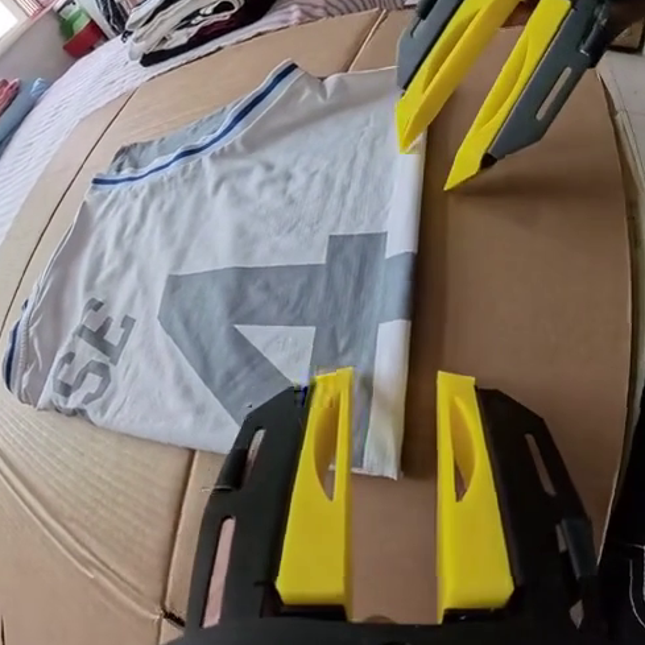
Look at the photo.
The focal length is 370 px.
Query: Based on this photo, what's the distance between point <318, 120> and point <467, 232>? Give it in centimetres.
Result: Best guess: 22.7 cm.
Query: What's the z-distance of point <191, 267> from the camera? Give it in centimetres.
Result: It's roughly 39.2 cm from the lens.
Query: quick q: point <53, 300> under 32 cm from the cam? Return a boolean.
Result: False
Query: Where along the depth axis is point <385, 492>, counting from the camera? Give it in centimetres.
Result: It's about 24.4 cm away.
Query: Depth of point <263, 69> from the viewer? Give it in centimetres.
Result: 56.4 cm from the camera.
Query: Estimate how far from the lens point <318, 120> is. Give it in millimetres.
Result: The depth is 403 mm.
